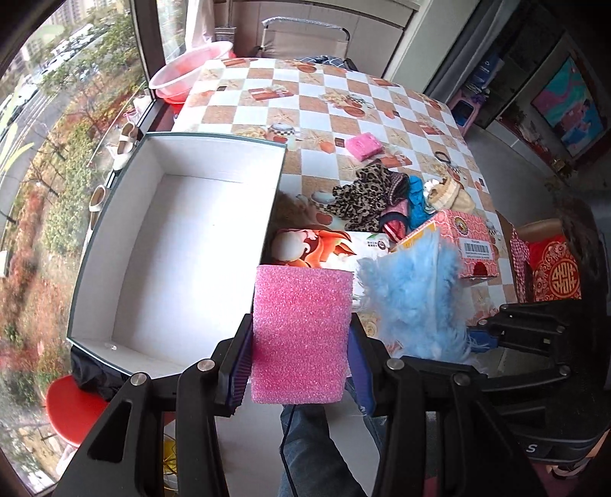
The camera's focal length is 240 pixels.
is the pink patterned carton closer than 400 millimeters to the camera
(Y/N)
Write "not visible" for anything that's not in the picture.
Y
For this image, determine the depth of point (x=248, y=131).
~388 millimeters
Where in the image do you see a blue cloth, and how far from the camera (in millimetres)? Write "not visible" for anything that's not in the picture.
(x=418, y=203), 334 millimeters
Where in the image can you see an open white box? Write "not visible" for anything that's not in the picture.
(x=183, y=237)
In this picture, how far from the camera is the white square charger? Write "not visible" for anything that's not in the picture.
not visible
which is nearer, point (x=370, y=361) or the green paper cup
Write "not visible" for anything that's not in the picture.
not visible
